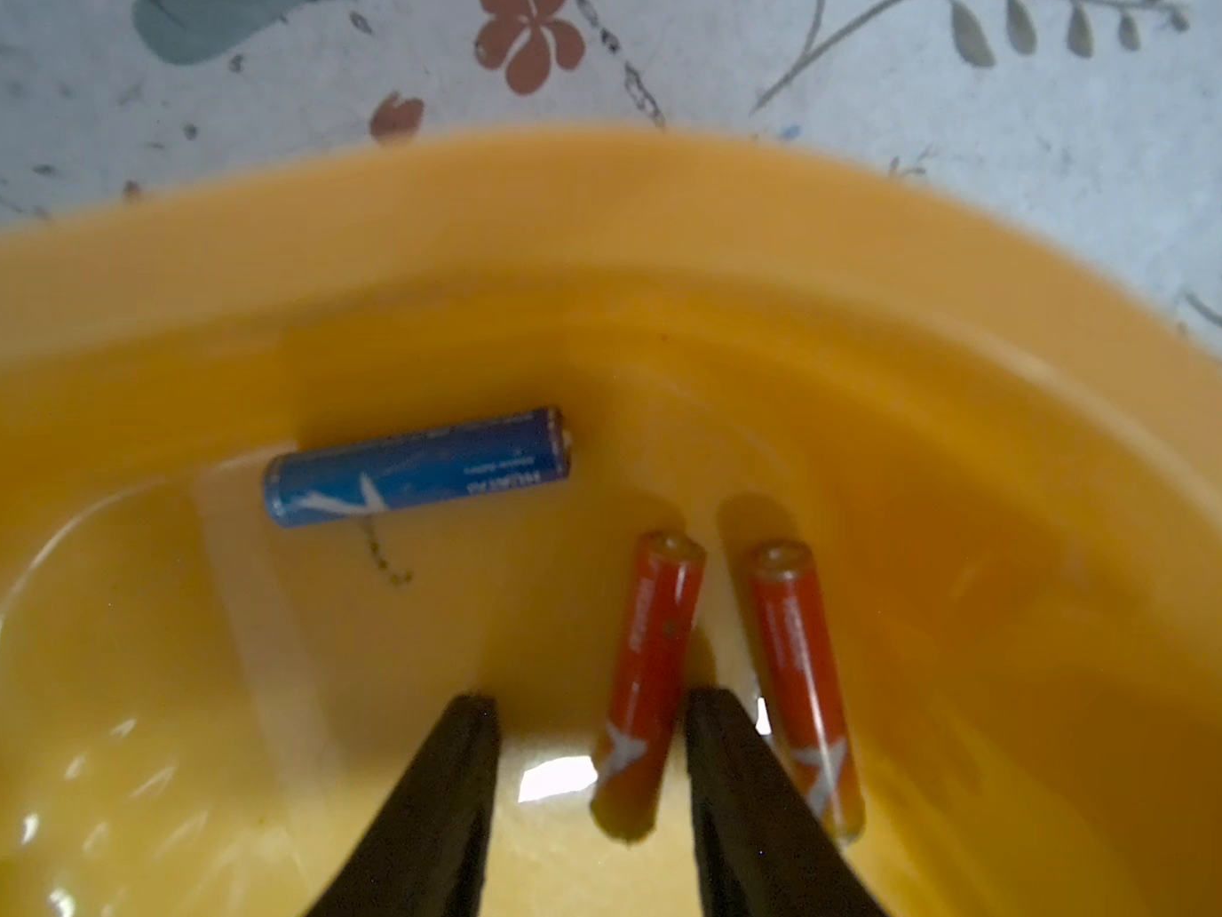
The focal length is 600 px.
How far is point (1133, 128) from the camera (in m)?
0.084
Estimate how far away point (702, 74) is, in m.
0.084
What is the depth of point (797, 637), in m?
0.084
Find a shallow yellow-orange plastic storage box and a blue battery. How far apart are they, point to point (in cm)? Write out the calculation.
Shallow yellow-orange plastic storage box: at (124, 691), depth ~ 9.1 cm
Blue battery: at (491, 454), depth ~ 8.1 cm
Gap in the image plane ~ 6.8 cm
Depth gap = 9.1 - 8.1 = 1.0 cm
Straight-line distance = sqrt(gap in the image plane**2 + depth gap**2) = sqrt(6.8**2 + 1.0**2) = 6.9 cm
